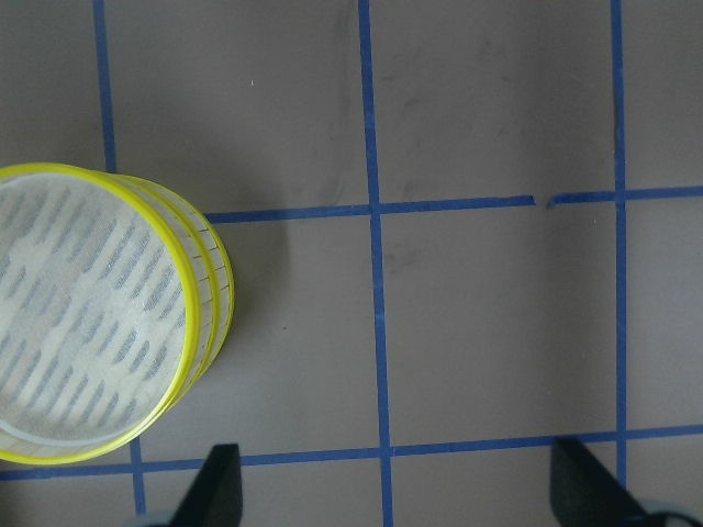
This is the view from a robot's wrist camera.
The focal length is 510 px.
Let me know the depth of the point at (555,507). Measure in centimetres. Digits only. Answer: 14.4
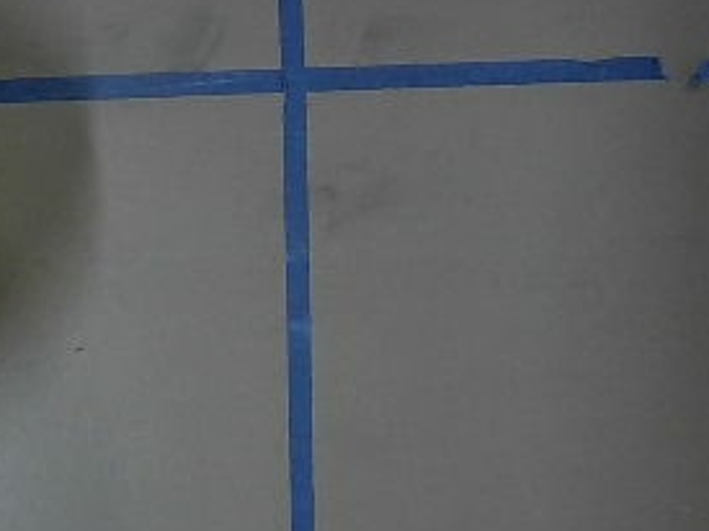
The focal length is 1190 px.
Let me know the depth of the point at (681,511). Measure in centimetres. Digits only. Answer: 53.6
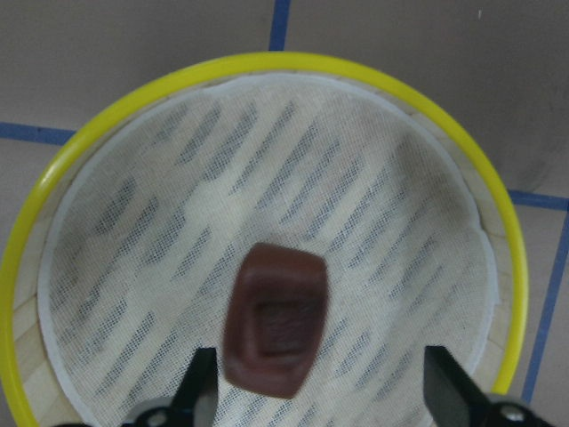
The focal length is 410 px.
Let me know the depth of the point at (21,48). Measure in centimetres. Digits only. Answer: 25.1
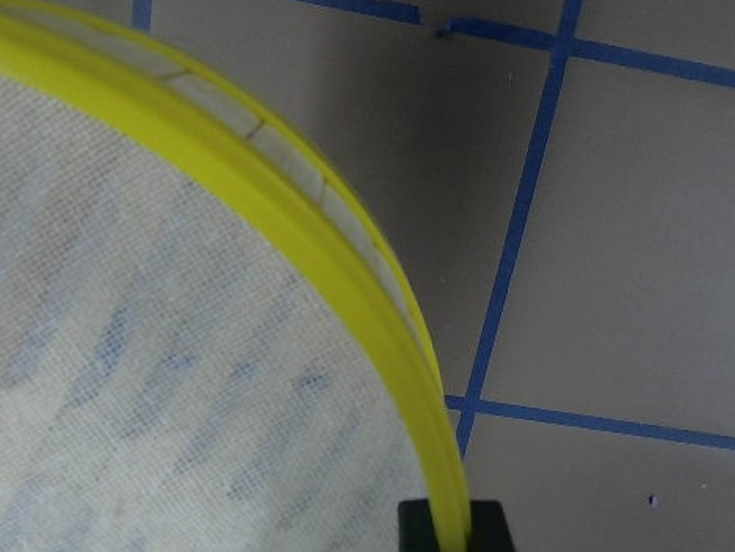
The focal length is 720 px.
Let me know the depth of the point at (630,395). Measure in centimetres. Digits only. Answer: 48.4
